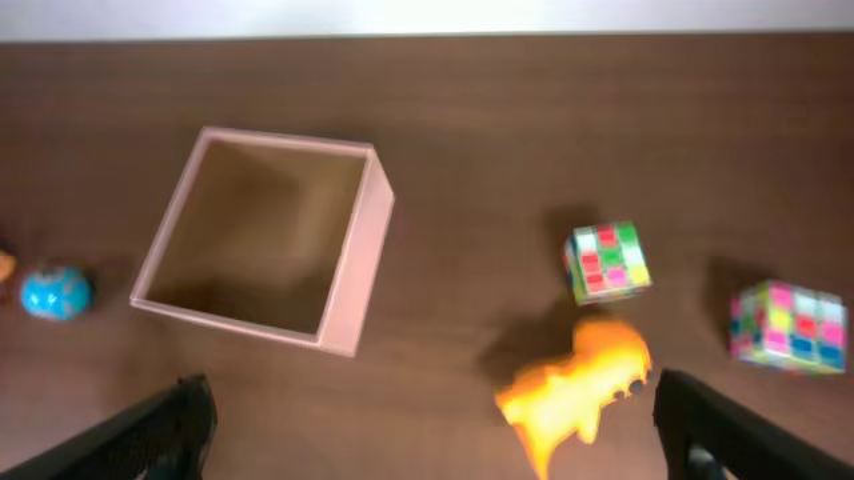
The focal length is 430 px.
If the arm was aimed at the cube seen at (787,326) but stopped at the orange toy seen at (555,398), on which side of its target did it miss, left or right? Return JSON. -> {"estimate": "left"}
If this shot were printed on clear film and looked at from the front, would the orange toy appear on the right or left of the cube seen at (787,326)? Return JSON. -> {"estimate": "left"}
